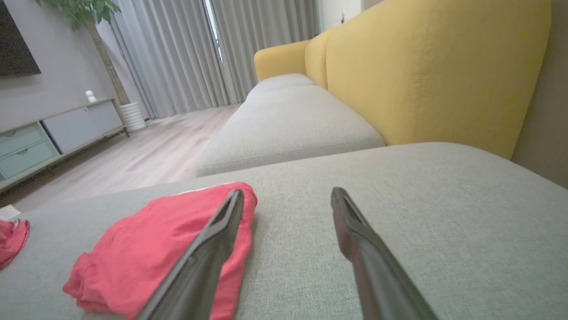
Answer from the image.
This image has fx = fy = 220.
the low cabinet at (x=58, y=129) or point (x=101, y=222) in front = point (x=101, y=222)
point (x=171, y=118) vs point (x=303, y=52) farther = point (x=171, y=118)
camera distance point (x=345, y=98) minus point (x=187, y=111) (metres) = -2.61
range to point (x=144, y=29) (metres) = 3.07
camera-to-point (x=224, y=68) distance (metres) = 3.34
